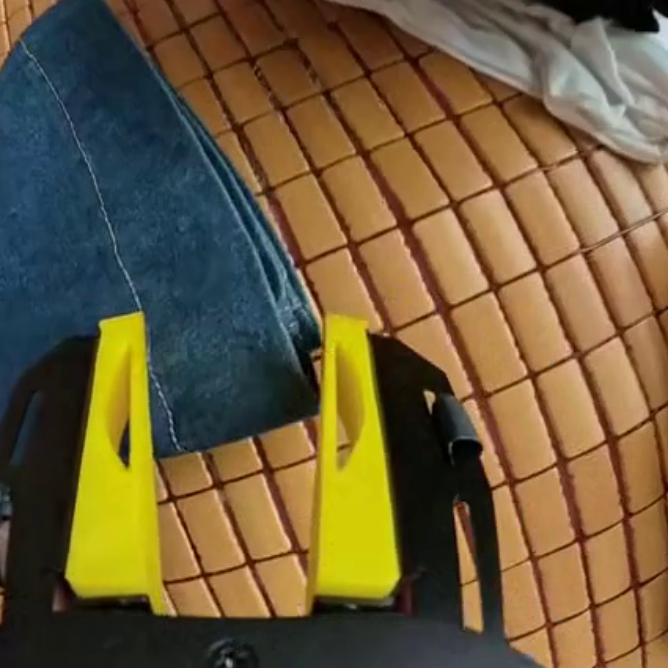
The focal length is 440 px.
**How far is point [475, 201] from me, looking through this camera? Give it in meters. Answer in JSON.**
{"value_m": 0.180}

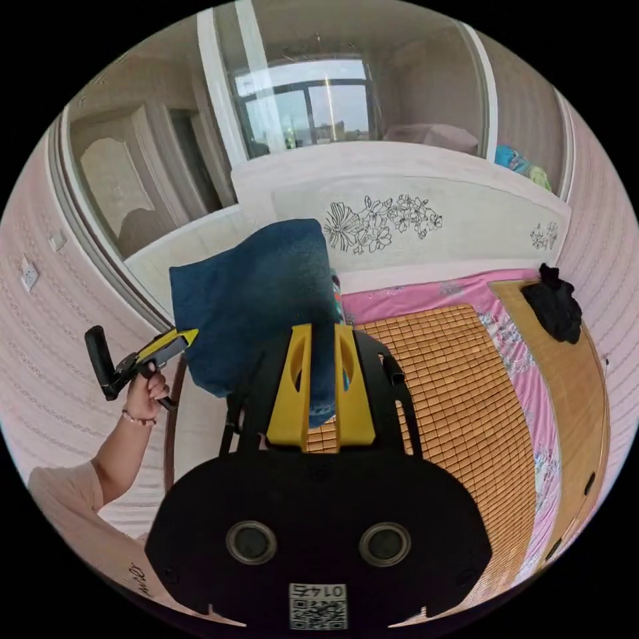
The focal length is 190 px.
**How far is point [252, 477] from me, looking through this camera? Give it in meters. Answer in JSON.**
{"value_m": 0.041}

